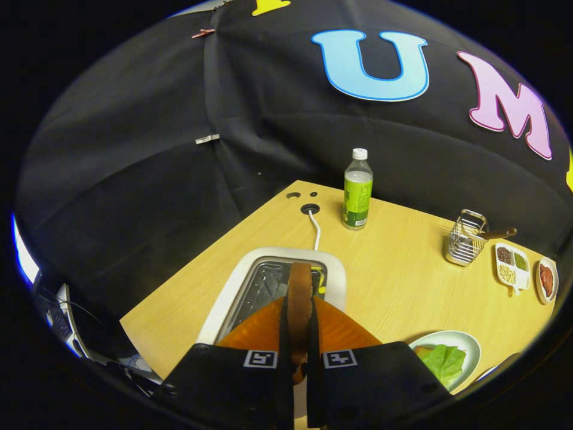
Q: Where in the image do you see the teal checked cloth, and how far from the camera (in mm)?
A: Can't see any teal checked cloth.
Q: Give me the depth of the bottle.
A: About 383 millimetres.
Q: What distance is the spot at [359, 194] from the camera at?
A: About 393 millimetres.
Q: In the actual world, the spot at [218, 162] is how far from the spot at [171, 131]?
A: About 263 millimetres.
